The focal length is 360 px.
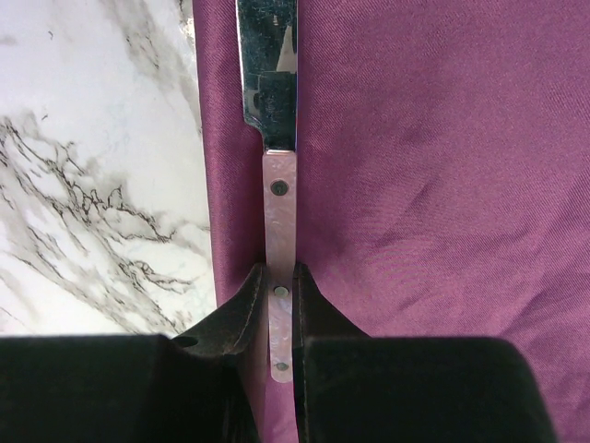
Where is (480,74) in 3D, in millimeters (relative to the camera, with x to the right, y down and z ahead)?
(55, -45, 108)

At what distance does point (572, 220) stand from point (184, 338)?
0.132m

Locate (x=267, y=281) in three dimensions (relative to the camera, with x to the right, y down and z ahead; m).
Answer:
(-0.011, 0.023, 0.140)

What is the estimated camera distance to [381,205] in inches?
5.25

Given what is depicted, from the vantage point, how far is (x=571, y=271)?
0.439 ft

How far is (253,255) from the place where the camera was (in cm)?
15.0

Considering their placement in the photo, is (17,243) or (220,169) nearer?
(220,169)

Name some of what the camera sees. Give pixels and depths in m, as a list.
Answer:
- napkin (416, 185): 0.128 m
- knife (278, 221): 0.134 m

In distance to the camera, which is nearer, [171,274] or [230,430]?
[230,430]

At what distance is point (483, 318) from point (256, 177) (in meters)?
0.109

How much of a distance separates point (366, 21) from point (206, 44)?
5.0 centimetres

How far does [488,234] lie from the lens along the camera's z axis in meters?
0.132

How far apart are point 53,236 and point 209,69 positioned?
0.115m

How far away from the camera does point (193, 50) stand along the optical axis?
0.393 feet

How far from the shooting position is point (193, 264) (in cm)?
16.3

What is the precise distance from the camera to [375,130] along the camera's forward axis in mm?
121

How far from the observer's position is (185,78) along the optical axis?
125 millimetres

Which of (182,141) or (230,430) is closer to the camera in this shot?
(230,430)
